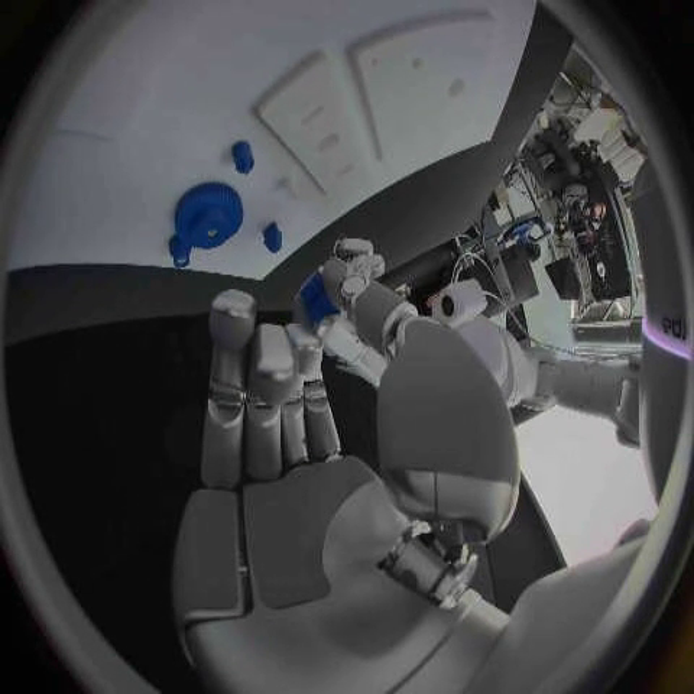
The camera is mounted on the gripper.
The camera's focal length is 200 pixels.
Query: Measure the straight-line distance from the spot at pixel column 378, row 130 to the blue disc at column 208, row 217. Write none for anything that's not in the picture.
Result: 0.152 meters
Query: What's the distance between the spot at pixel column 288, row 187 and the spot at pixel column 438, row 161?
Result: Roughly 0.191 meters in a straight line.
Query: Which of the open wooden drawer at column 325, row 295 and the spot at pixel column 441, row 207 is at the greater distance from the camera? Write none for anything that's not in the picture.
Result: none
